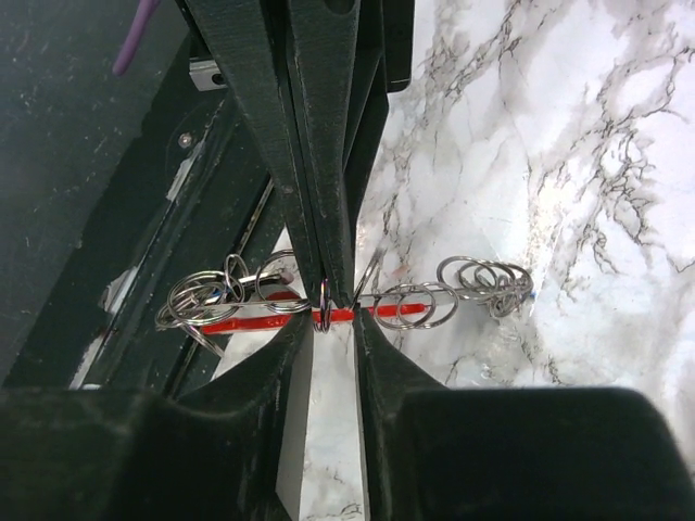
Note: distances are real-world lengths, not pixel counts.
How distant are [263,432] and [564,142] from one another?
296 mm

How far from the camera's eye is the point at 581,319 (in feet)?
0.867

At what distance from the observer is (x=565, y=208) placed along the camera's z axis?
0.920 feet

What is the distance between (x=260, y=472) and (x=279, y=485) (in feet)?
0.059

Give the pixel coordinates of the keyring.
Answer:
[251,323]

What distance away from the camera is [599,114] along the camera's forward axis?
11.41 inches

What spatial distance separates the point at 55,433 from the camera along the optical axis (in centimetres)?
3.2

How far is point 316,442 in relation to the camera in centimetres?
27.6

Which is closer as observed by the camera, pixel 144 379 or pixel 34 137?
pixel 144 379

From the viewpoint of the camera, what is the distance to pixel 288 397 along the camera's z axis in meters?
0.089

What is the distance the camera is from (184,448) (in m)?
0.044

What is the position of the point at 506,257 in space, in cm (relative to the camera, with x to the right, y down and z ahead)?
(10.3, -0.3, 28.0)

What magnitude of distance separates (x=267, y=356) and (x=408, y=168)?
0.761 ft

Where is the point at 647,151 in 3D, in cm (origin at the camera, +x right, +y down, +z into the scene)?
(19.7, -7.4, 27.9)

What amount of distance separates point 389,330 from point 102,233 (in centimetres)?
23.8

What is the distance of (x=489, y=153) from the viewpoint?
0.298 metres

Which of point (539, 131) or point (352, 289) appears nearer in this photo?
point (352, 289)

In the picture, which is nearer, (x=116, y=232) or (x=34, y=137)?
(x=116, y=232)
